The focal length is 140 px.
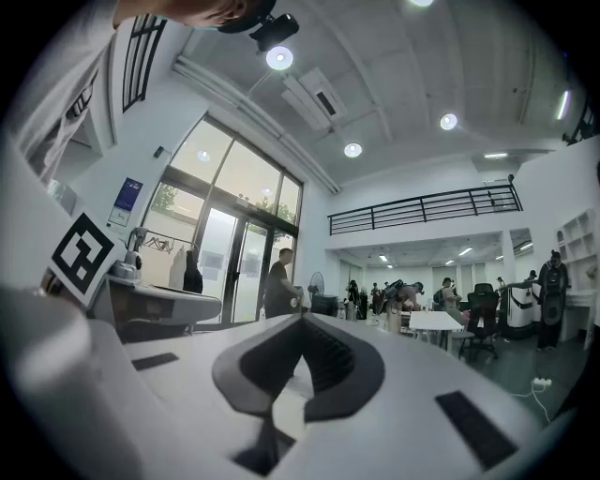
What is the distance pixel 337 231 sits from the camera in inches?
200.10

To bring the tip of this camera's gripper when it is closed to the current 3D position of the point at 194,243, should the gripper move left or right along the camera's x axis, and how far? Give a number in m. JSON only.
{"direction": "left", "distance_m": 1.962}

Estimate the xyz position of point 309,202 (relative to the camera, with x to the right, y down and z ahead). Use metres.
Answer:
(0.245, -1.360, 4.616)

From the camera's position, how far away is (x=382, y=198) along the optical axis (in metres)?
4.262

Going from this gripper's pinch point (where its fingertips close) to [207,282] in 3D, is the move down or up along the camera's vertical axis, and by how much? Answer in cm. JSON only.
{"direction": "down", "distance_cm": 71.1}

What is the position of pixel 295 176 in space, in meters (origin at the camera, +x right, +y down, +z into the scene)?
(-0.231, -2.266, 4.591)

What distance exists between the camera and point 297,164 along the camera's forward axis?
4.141 meters

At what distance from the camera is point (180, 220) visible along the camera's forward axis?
210.1 cm

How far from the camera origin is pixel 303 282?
154.92 inches

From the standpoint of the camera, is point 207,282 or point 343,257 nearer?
point 207,282

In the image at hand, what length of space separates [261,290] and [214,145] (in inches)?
141.96

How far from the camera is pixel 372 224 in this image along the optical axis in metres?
4.224

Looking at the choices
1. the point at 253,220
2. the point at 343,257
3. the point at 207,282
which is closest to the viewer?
the point at 207,282

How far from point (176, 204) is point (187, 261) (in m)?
1.167

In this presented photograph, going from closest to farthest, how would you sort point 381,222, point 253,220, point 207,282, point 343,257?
1. point 207,282
2. point 253,220
3. point 381,222
4. point 343,257

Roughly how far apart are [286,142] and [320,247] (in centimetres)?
342.7

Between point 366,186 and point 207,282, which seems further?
point 366,186

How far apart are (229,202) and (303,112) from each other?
305.0 cm

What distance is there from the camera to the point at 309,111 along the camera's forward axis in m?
2.922

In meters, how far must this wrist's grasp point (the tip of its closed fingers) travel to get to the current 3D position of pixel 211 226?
3.044

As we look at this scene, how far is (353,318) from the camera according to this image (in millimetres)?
4560

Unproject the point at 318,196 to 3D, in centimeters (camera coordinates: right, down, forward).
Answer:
(57.7, -169.9, 502.5)

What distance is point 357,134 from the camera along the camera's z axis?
4074mm

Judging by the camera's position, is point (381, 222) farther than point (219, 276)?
Yes

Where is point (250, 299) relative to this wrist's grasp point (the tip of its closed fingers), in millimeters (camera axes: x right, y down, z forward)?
(-1163, 1233, 2871)

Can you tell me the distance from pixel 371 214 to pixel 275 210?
3057 millimetres

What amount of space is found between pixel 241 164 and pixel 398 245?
4.897 metres
